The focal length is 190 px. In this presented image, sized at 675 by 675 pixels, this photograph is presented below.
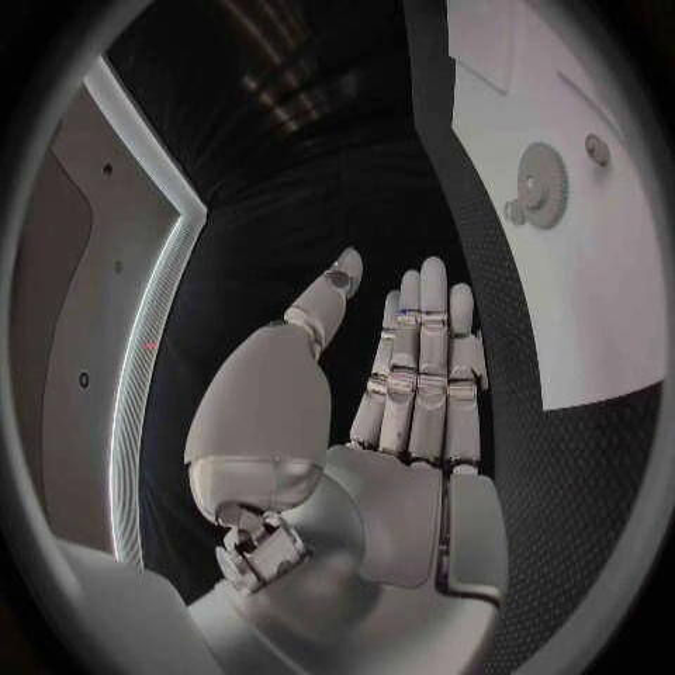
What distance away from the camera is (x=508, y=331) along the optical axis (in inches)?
7.19

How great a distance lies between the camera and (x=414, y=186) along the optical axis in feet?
2.24

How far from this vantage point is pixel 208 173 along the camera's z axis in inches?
42.96

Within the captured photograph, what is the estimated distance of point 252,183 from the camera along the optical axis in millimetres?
1083

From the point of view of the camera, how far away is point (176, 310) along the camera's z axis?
3.494 feet

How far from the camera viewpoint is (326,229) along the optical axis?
766 millimetres

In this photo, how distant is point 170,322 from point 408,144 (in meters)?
1.73

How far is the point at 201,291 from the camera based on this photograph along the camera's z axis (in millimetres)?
972

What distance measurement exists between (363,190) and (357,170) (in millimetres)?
135

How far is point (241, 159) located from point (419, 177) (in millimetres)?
1230

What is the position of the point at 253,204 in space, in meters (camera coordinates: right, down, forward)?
(-0.541, -0.669, 1.020)

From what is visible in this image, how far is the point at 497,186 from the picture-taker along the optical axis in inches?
5.85

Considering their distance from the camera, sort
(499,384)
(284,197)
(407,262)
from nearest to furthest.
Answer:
(499,384) → (407,262) → (284,197)

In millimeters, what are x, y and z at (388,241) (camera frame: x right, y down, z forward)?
(174, -285, 657)

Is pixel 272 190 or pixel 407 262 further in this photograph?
pixel 272 190

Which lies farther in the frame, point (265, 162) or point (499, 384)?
point (265, 162)

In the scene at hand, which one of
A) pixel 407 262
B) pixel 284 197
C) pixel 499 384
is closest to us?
pixel 499 384

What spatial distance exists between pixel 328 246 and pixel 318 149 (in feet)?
2.06

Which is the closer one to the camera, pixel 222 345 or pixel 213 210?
pixel 222 345

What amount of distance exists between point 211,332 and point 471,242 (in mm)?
1042

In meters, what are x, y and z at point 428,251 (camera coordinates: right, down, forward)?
(0.298, -0.241, 0.596)

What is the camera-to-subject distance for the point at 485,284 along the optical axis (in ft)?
0.75

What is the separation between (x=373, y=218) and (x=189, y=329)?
1.10m
